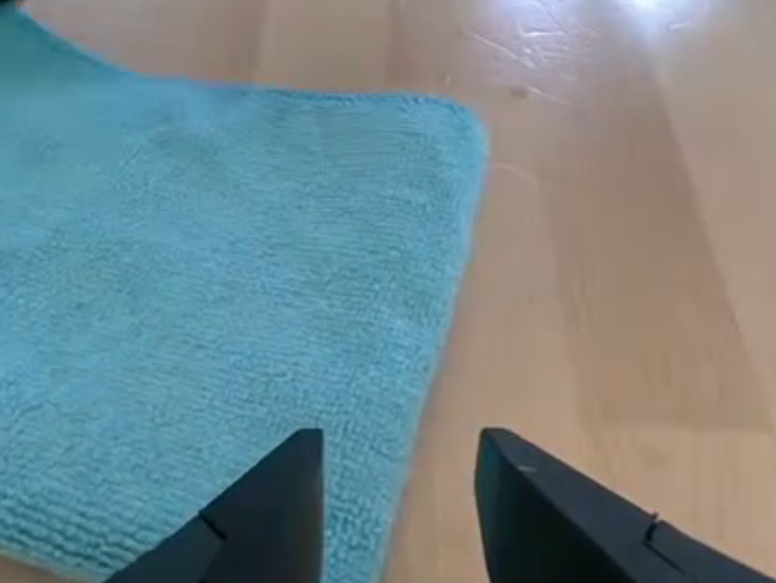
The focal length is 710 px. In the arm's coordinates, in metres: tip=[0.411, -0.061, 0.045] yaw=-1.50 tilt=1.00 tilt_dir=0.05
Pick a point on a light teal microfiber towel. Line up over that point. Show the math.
Light teal microfiber towel: at (31, 273)
Spot straight below the gripper: (379, 565)
Gap right in the image ≈ -0.092 m
Gap up in the image ≈ 0.083 m
Image right, in the arm's axes = (cos(yaw), sin(yaw)) = (cos(-1.50), sin(-1.50)) = (0.071, -0.997)
Image up, in the arm's axes = (-sin(yaw), cos(yaw)) = (0.997, 0.071)
Move = gap right · image right + gap up · image up = -0.092 · (0.071, -0.997) + 0.083 · (0.997, 0.071) = (0.076, 0.098) m
New position = tip + move = (0.411, -0.061) + (0.076, 0.098) = (0.487, 0.037) m
Length of the move = √(0.076² + 0.098²) = 0.124 m
Lined up to begin with (within 0.02 m)? 0.124 ≥ 0.02, so no
